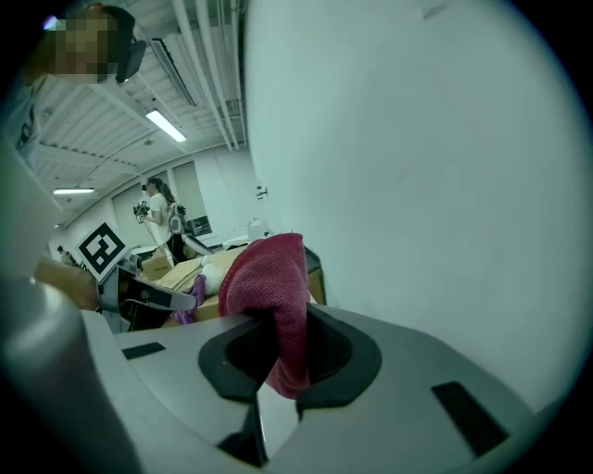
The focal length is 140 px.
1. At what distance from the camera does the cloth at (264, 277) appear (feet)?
0.3ft.
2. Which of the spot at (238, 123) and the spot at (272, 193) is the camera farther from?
The spot at (238, 123).
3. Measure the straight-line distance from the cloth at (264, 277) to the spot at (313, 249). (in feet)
1.4ft.
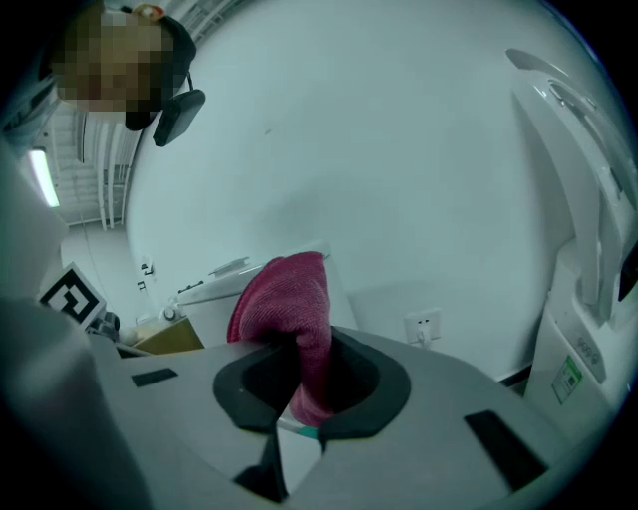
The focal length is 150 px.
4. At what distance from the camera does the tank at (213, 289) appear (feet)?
0.6ft.
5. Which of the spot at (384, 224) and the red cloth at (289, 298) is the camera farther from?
The spot at (384, 224).
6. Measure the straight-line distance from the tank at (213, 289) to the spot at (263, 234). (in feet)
0.8ft.
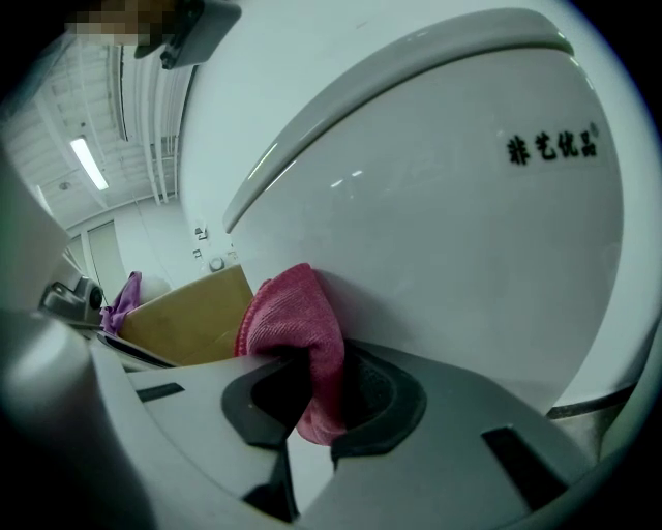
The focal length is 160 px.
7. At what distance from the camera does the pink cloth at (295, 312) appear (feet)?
0.3ft.
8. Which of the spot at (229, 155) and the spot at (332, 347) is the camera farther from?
The spot at (229, 155).
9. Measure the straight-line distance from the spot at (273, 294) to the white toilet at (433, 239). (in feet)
0.3ft.
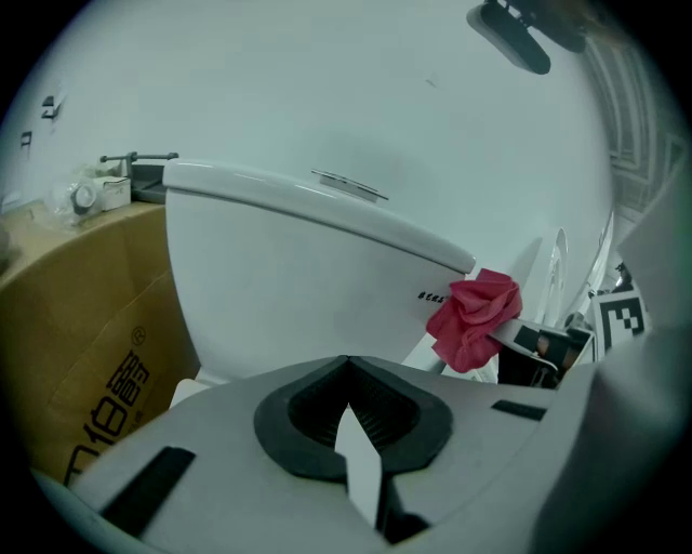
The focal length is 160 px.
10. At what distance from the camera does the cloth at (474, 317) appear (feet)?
0.5ft.
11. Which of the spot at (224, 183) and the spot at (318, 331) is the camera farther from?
The spot at (318, 331).
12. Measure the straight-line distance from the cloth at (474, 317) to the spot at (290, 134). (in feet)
1.4ft.
